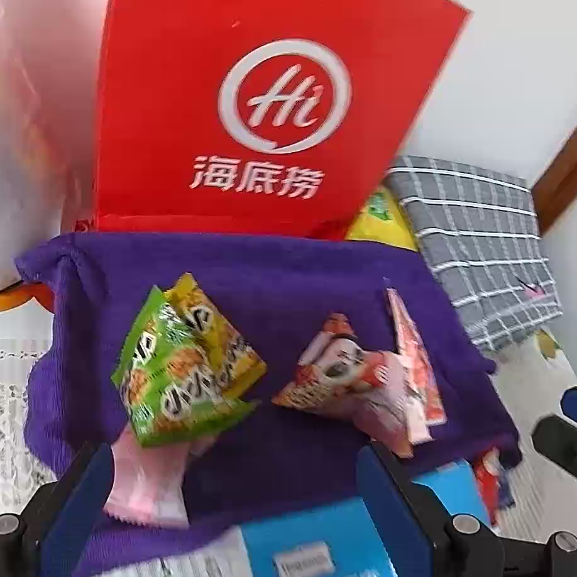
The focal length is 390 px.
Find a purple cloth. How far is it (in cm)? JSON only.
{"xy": [278, 289], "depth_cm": 31.1}
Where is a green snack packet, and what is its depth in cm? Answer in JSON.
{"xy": [170, 394], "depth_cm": 17.4}
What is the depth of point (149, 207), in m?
0.257
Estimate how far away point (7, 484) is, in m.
0.180
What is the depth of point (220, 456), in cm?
22.4
